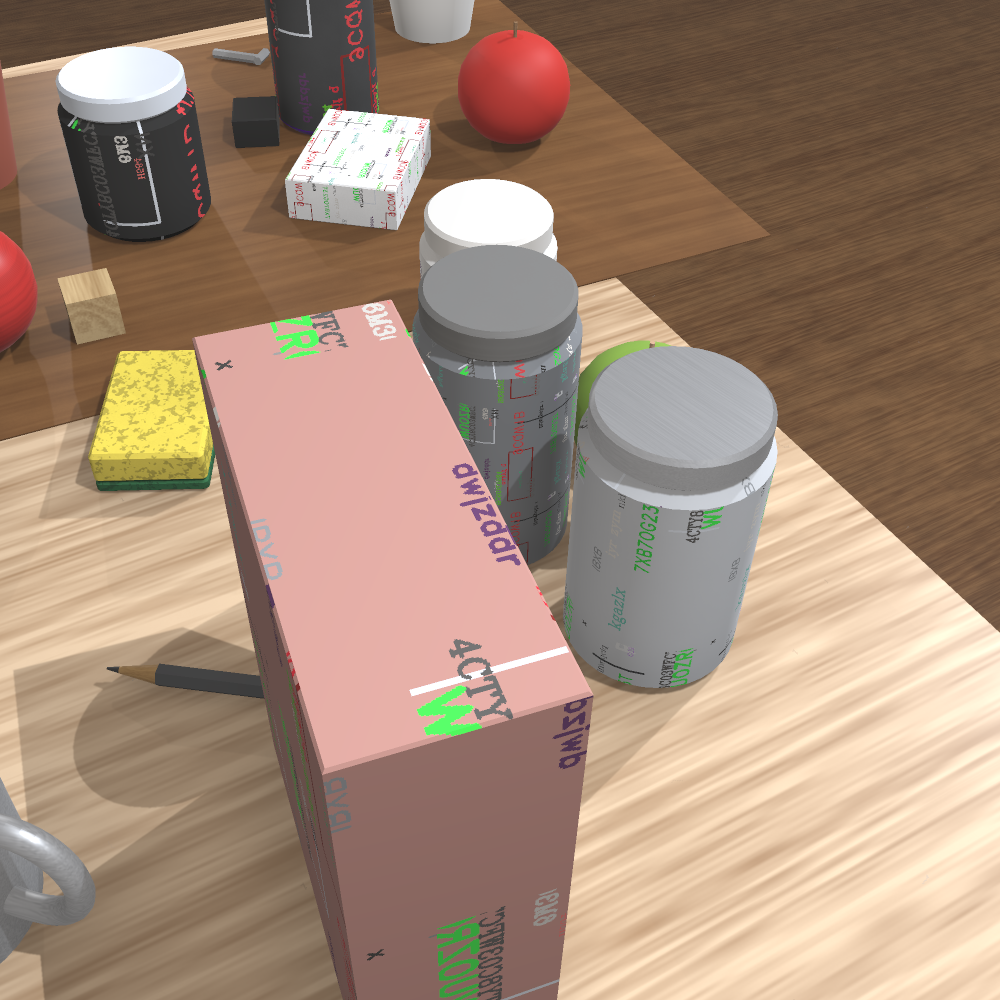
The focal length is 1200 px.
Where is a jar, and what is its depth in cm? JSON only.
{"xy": [133, 143], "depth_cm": 70.8}
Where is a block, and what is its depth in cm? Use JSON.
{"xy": [91, 305], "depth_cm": 67.1}
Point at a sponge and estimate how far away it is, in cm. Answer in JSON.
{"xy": [153, 425], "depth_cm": 59.8}
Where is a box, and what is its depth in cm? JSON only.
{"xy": [399, 662], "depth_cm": 26.5}
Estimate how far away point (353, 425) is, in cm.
32.2
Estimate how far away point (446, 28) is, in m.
0.967
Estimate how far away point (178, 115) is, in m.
0.718
